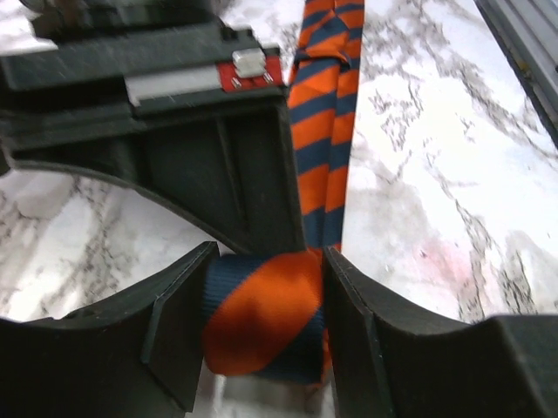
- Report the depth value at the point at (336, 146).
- 21.6 centimeters
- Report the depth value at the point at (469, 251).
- 18.0 centimeters
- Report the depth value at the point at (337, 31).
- 30.3 centimeters
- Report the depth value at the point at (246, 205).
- 13.6 centimeters
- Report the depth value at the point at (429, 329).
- 6.1 centimeters
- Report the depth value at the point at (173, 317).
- 9.9 centimeters
